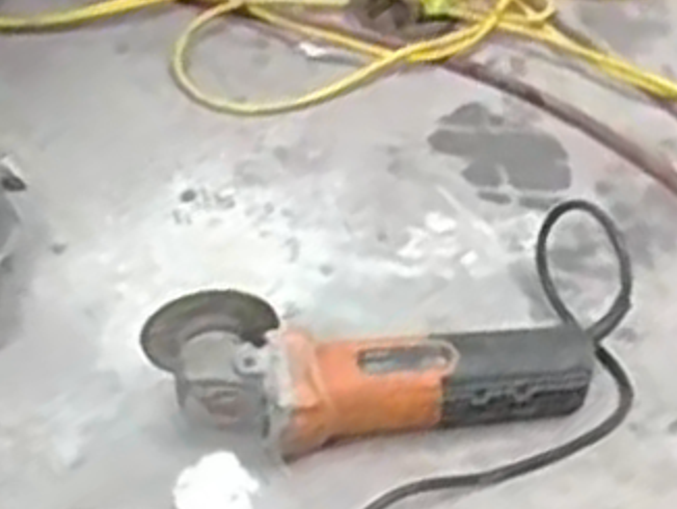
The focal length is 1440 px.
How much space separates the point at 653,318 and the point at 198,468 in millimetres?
362

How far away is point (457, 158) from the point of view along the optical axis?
1.208 m

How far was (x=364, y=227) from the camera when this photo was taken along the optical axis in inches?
44.78

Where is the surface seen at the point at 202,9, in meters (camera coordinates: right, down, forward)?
(-0.122, -0.219, 1.300)

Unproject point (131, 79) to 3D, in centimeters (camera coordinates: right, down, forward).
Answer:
(-17.4, -14.7, 122.9)

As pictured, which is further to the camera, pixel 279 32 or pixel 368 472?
pixel 279 32

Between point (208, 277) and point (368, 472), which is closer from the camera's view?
point (368, 472)

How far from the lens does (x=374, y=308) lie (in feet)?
3.420

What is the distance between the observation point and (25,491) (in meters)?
0.926

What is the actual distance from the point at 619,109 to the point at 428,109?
169 millimetres

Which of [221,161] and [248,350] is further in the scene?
[221,161]

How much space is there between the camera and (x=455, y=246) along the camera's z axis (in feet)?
3.693

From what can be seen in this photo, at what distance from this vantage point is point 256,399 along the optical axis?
2.968 ft

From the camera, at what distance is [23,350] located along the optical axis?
1.011 metres

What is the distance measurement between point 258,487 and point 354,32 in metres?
0.514

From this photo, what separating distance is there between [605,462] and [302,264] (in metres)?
0.277

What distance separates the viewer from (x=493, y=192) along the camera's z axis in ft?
3.870

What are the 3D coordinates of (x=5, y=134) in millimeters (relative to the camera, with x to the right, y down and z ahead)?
(-267, -96, 1168)

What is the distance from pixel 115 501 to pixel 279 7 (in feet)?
1.857

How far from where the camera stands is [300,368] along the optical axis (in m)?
0.918

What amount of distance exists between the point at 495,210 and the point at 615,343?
16.7 cm

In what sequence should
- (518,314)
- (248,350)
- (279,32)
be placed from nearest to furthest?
(248,350), (518,314), (279,32)

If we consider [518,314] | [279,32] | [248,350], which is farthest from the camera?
[279,32]
